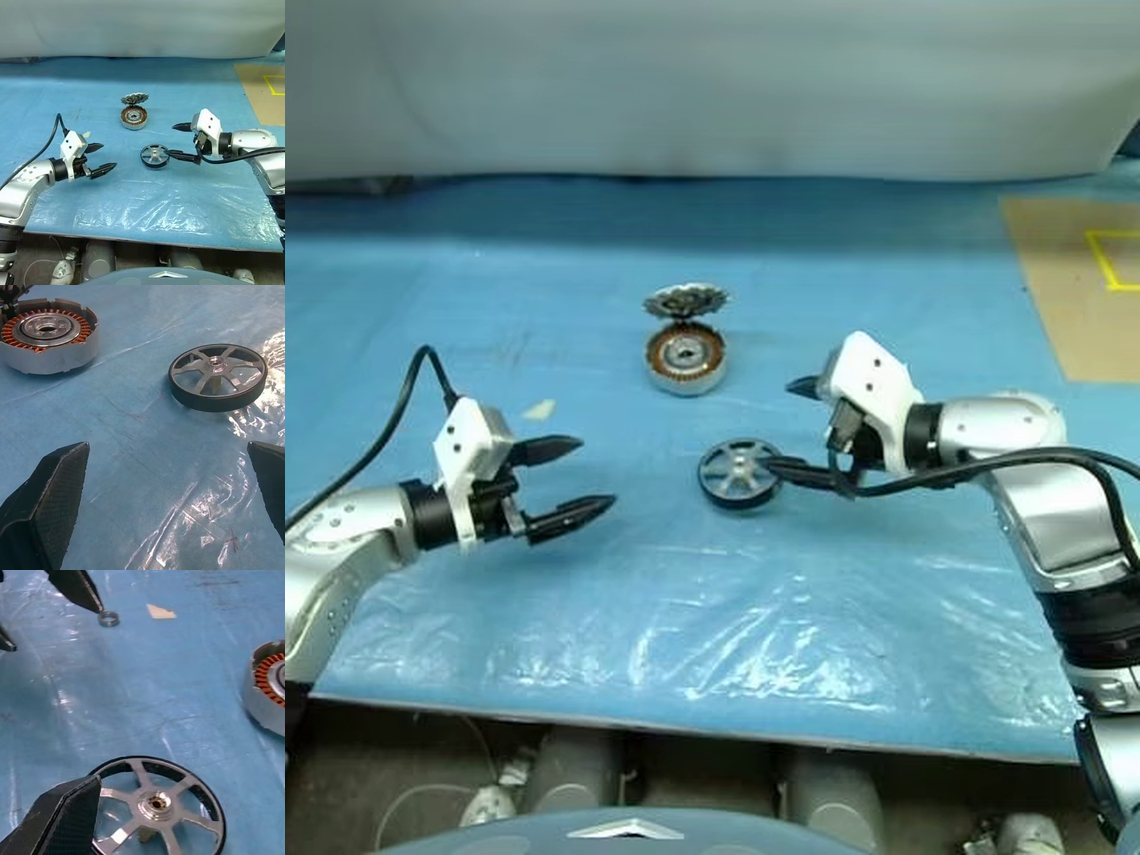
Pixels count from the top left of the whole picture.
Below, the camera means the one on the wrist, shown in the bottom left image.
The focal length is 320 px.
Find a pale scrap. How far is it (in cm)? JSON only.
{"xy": [162, 612], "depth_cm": 33.4}
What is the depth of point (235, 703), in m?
0.265
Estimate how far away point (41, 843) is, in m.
0.066
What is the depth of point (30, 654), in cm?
27.1
